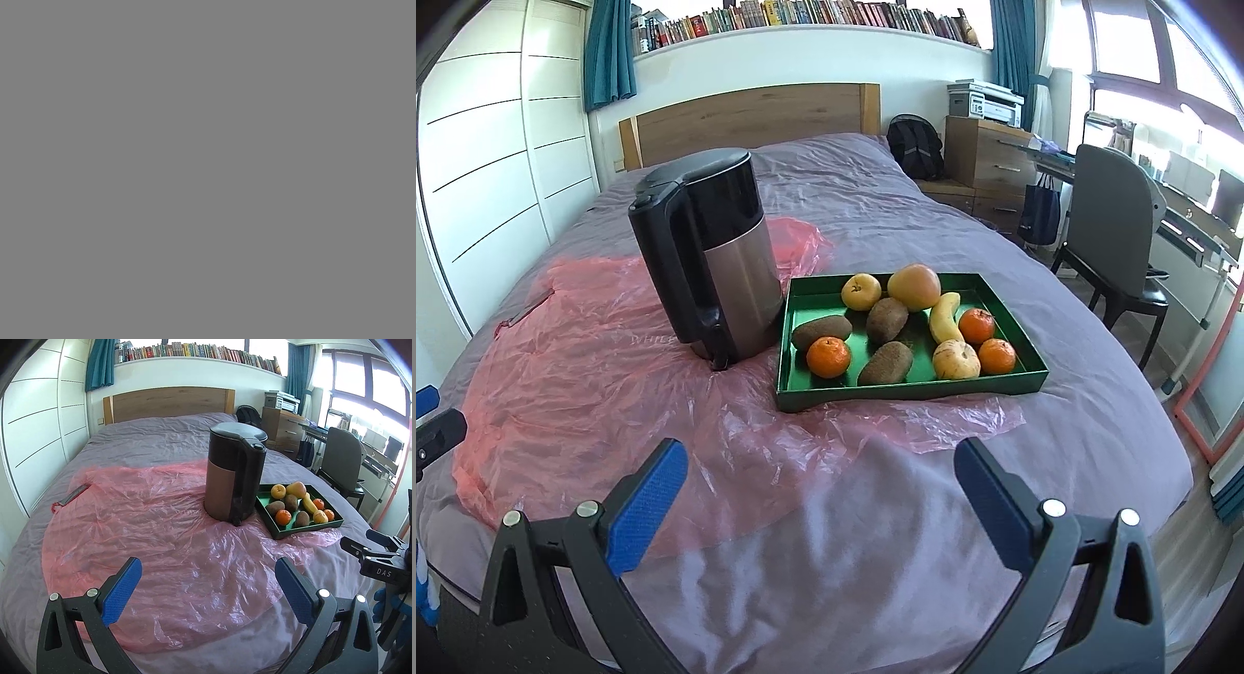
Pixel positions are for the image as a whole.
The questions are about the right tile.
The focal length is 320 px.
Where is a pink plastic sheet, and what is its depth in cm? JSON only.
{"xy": [587, 373], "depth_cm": 36.0}
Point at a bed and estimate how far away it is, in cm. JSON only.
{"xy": [934, 217], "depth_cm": 76.1}
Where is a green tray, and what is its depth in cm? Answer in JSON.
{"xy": [913, 386], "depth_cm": 28.8}
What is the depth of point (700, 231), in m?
0.272
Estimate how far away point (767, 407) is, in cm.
31.0
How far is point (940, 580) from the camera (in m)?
0.173
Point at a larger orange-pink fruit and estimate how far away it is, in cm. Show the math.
Location: (913, 287)
Endpoints: (896, 271), (937, 303)
Size in the image = sqrt((937 - 896)**2 + (303 - 271)**2) = 52 px
Actual size ~ 6.6 cm
Distance from the camera = focal length * actual size / size in the image = 320 * 6.6 / 52 = 40.6 cm
